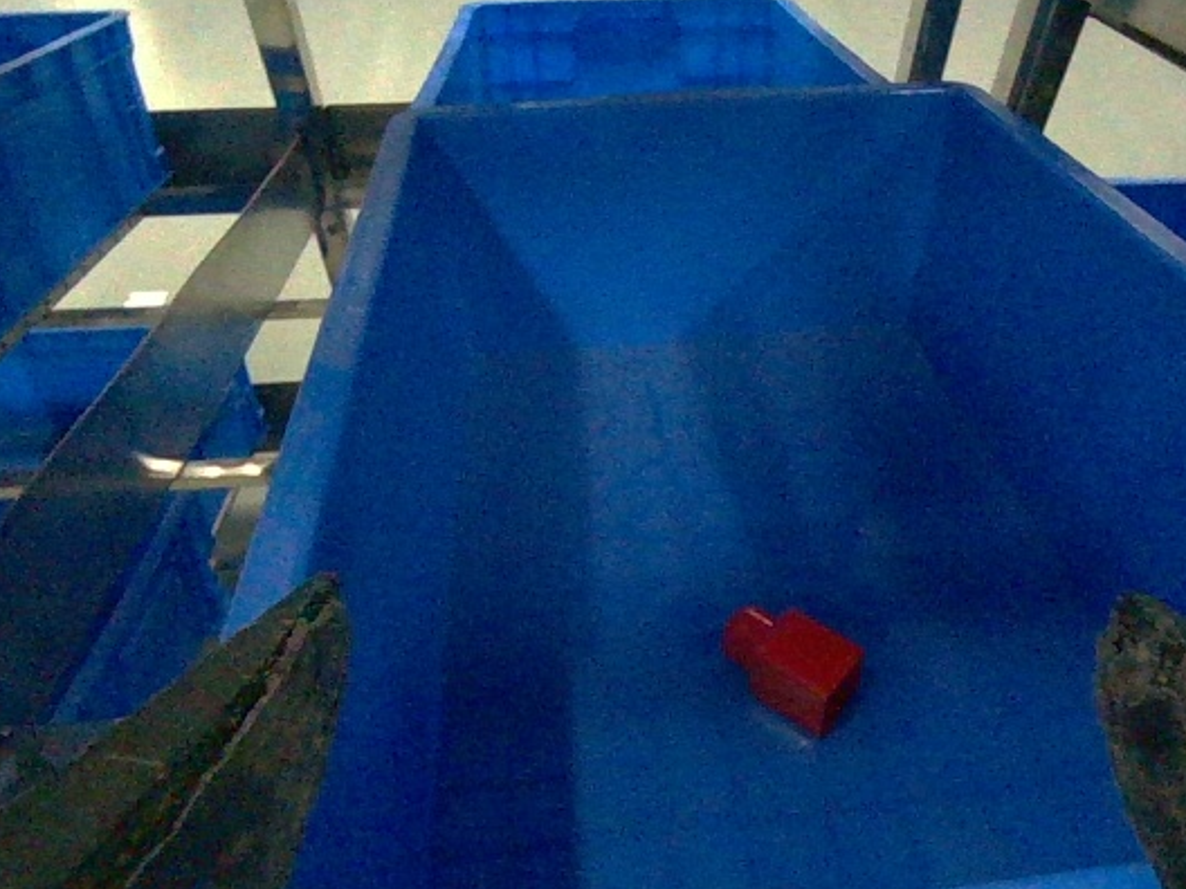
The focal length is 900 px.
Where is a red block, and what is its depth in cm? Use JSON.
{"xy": [800, 667], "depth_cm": 37.2}
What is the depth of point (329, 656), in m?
0.093
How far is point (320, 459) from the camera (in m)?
0.273
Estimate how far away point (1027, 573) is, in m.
0.454
